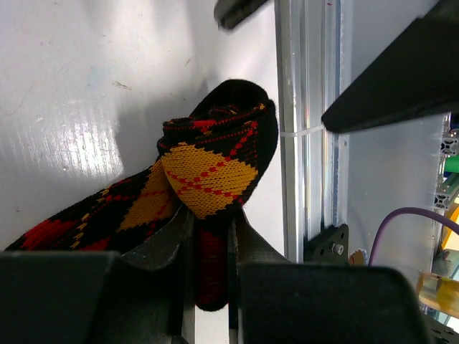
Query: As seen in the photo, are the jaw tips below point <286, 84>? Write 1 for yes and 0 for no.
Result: 1
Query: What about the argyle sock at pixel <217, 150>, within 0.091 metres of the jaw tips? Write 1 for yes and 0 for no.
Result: 1
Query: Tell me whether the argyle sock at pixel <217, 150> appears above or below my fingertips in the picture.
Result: above
